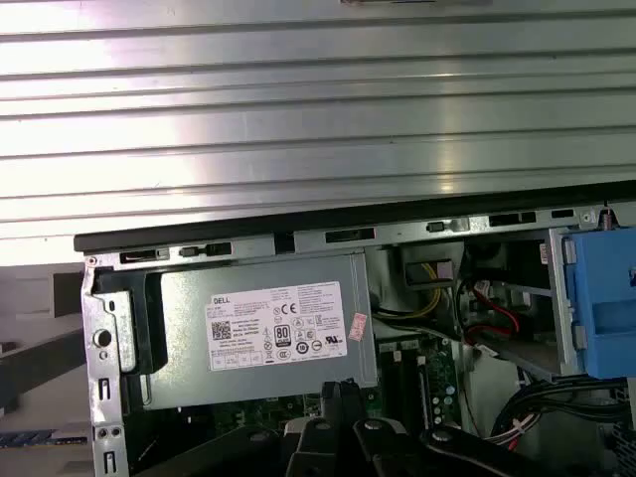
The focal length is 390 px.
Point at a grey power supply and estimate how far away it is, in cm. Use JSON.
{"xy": [256, 330], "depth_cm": 22.2}
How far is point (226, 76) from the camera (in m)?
0.387
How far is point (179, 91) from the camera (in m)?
0.386
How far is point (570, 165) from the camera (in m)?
0.394
